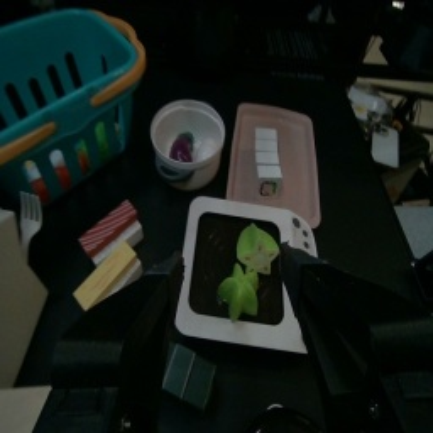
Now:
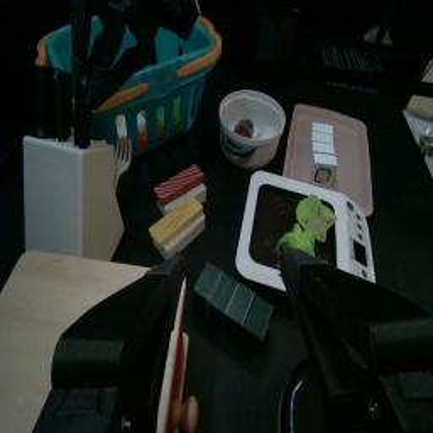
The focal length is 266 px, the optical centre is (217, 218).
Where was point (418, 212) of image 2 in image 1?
[365, 211]
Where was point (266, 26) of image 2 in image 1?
[201, 18]
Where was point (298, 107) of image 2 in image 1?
[242, 106]
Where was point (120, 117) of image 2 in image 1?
[28, 163]
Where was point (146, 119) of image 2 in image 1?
[63, 156]
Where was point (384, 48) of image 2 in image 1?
[328, 27]
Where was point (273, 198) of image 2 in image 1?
[214, 230]
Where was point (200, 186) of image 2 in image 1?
[134, 225]
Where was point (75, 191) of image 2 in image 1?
out of view
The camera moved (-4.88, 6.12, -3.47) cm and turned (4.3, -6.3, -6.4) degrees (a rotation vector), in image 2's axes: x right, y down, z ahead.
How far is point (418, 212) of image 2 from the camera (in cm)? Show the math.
Match in image 1: (365, 211)
Lens distortion: small
With the camera's turn undone = (365, 211) rotated by (-4.3, 6.3, 6.4) degrees = (405, 251)
Disparity in y = 251 − 212 = 39 px
Pixels from centre = 251 − 218 = 33 px
Depth = (focal length × move down − pixels from centre × move ahead) ÷ disparity = (266 × 6.12 − 33 × (-3.47)) ÷ 39 = (1627.92 − (-114.51)) ÷ 39 = 1742.43 ÷ 39 = 44.7 cm
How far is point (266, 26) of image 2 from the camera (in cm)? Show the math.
Match in image 1: (201, 18)
Lens distortion: small, but non-square pixels can throw off triangulation
Depth by eye ≈ 58.4 cm
